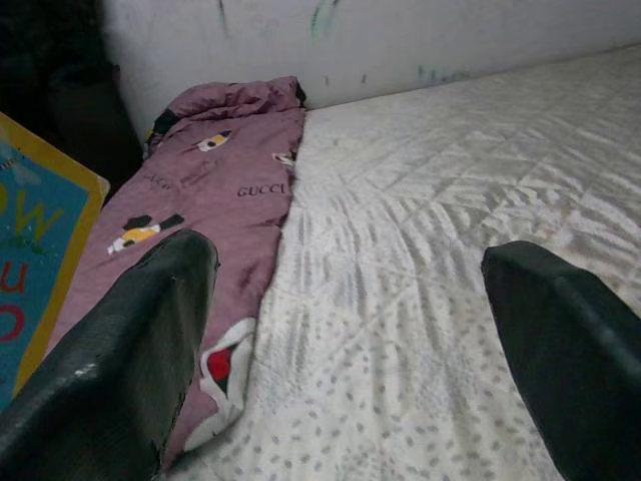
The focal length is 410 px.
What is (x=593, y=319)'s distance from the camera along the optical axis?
6.5 centimetres

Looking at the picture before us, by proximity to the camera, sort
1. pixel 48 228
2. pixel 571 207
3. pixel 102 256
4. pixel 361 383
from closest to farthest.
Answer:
1. pixel 48 228
2. pixel 361 383
3. pixel 571 207
4. pixel 102 256

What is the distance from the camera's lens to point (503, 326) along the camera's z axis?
95 millimetres

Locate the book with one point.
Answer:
(40, 252)

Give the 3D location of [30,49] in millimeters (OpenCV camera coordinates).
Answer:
(-643, -416, 914)

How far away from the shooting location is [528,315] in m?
0.08

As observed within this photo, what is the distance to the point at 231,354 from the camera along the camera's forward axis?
1.366ft

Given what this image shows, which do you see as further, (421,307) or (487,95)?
(487,95)

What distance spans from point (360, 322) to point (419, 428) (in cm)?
13.9

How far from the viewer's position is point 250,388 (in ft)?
1.33

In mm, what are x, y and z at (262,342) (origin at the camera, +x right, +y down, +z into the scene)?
(-63, 119, 459)

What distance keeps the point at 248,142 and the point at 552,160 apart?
0.68m

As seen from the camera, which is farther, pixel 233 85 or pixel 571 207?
pixel 233 85

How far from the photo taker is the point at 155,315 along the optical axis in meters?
0.07

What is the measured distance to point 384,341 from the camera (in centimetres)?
42.5

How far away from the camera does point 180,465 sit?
34.8cm

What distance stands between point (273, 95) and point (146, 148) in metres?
0.47

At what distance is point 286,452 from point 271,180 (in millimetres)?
546
